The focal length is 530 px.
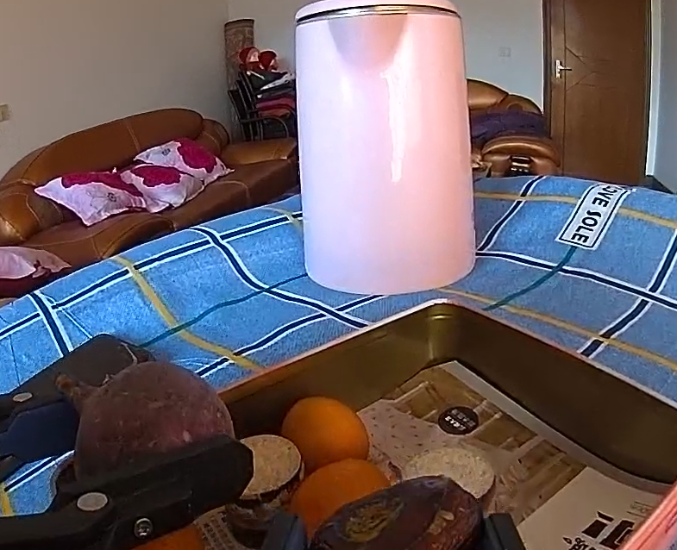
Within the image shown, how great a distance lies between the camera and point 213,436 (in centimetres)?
13.1

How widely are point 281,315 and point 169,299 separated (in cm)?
9.6

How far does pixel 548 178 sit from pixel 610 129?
4.067 meters

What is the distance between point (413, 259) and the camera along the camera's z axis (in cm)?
37.6

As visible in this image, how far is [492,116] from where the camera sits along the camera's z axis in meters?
3.393

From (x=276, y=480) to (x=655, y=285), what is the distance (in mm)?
309

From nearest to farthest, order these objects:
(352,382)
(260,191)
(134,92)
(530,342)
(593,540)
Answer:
(593,540)
(530,342)
(352,382)
(260,191)
(134,92)

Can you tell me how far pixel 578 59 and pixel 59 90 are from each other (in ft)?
11.984

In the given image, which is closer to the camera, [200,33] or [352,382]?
[352,382]

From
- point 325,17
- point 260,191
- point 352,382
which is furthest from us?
point 260,191

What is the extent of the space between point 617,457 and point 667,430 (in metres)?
0.033

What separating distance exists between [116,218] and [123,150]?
879 mm

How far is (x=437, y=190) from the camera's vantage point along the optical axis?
36.9 cm

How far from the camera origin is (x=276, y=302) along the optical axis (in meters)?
0.384

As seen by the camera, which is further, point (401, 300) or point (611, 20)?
point (611, 20)

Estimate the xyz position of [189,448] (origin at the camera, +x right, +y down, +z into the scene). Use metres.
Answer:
(-0.038, 0.041, 0.122)

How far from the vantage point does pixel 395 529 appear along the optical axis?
10.2 cm

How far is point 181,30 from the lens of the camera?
3.630 m

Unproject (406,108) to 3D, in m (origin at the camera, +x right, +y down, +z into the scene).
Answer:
(0.043, -0.113, 0.342)

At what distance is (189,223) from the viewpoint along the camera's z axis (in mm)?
2286

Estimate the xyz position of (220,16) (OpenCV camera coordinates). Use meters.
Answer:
(-1.019, -2.236, 4.067)

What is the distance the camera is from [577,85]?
3786mm

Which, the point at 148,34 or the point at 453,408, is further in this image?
the point at 148,34
